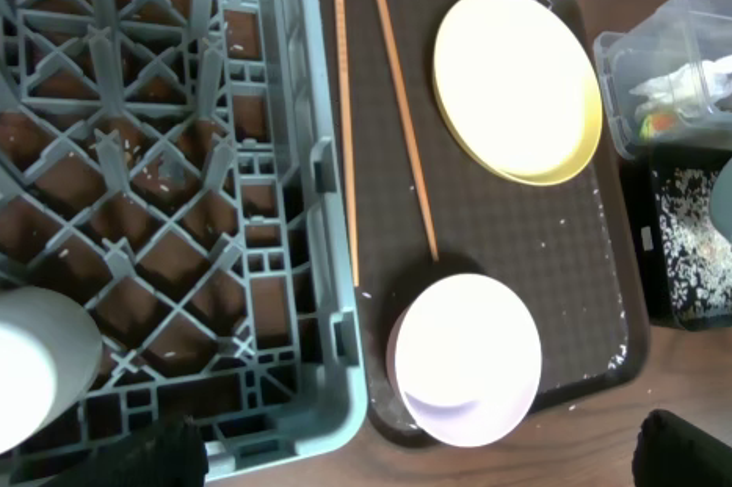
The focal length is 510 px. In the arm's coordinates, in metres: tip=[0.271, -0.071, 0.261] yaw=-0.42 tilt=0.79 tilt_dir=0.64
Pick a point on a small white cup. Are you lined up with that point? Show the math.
Small white cup: at (7, 353)
Where the gripper would land if lowered vertically: (229, 385)
Gap right in the picture ~ -0.097 m
Gap up in the picture ~ 0.016 m
Picture right, in the arm's axes = (cos(yaw), sin(yaw)) = (cos(-0.42), sin(-0.42)) = (0.913, -0.408)
Picture up, in the arm's axes = (-sin(yaw), cos(yaw)) = (0.408, 0.913)
Move = gap right * picture right + gap up * picture up = -0.097 * (0.913, -0.408) + 0.016 * (0.408, 0.913) = (-0.082, 0.054) m
New position = tip + move = (0.271, -0.071) + (-0.082, 0.054) = (0.189, -0.017) m
Length of the move = sqrt((-0.082)**2 + 0.054**2) = 0.098 m
Lined up (within 0.02 m)? 0.098 >= 0.02, so no
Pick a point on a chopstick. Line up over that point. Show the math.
Chopstick: at (425, 201)
Where the gripper would land if lowered vertically: (229, 385)
Gap right in the picture ~ 0.140 m
Gap up in the picture ~ 0.143 m
Picture right, in the arm's axes = (cos(yaw), sin(yaw)) = (cos(-0.42), sin(-0.42)) = (0.913, -0.408)
Picture up, in the arm's axes = (-sin(yaw), cos(yaw)) = (0.408, 0.913)
Move = gap right * picture right + gap up * picture up = 0.140 * (0.913, -0.408) + 0.143 * (0.408, 0.913) = (0.186, 0.073) m
New position = tip + move = (0.271, -0.071) + (0.186, 0.073) = (0.457, 0.002) m
Length of the move = sqrt(0.186**2 + 0.073**2) = 0.200 m
Already lined up (within 0.02 m)? 0.200 >= 0.02, so no
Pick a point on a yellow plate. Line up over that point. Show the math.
Yellow plate: at (514, 80)
Where the gripper would land if lowered vertically: (229, 385)
Gap right in the picture ~ 0.230 m
Gap up in the picture ~ 0.275 m
Picture right, in the arm's axes = (cos(yaw), sin(yaw)) = (cos(-0.42), sin(-0.42)) = (0.913, -0.408)
Picture up, in the arm's axes = (-sin(yaw), cos(yaw)) = (0.408, 0.913)
Move = gap right * picture right + gap up * picture up = 0.230 * (0.913, -0.408) + 0.275 * (0.408, 0.913) = (0.322, 0.157) m
New position = tip + move = (0.271, -0.071) + (0.322, 0.157) = (0.593, 0.086) m
Length of the move = sqrt(0.322**2 + 0.157**2) = 0.358 m
Already lined up (within 0.02 m)? 0.358 >= 0.02, so no
